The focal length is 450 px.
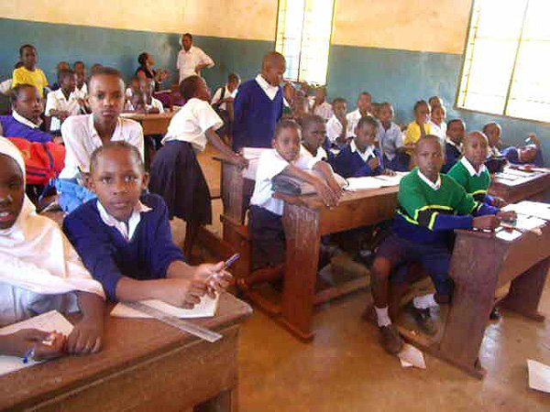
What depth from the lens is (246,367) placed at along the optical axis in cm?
219

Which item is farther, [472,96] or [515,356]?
[472,96]

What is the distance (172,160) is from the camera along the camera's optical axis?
291 centimetres

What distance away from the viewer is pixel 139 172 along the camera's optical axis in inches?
54.9

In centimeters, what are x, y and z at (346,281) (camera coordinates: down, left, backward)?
(55, -52, -322)

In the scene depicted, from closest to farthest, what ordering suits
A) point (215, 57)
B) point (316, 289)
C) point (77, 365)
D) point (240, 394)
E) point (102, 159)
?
point (77, 365)
point (102, 159)
point (240, 394)
point (316, 289)
point (215, 57)

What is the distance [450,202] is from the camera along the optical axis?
8.05ft

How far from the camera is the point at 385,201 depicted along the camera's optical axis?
272 centimetres

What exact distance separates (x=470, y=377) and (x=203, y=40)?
9.36 meters

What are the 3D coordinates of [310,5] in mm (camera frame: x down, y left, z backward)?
(-3668, -646, -8164)

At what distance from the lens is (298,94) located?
627 centimetres

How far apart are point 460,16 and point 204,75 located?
6.00m

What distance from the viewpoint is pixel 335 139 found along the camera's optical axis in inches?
212

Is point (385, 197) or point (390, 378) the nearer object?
point (390, 378)

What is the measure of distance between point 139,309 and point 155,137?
18.3 ft

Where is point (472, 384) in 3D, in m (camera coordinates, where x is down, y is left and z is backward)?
(0.87, -0.96, -2.17)

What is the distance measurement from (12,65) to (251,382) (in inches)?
312

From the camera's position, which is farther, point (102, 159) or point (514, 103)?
point (514, 103)

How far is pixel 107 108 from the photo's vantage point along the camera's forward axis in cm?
200

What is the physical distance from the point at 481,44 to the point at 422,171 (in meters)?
4.24

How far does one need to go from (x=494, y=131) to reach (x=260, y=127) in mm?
2171

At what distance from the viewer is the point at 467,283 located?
2209 millimetres

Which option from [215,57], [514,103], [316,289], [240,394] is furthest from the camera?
[215,57]
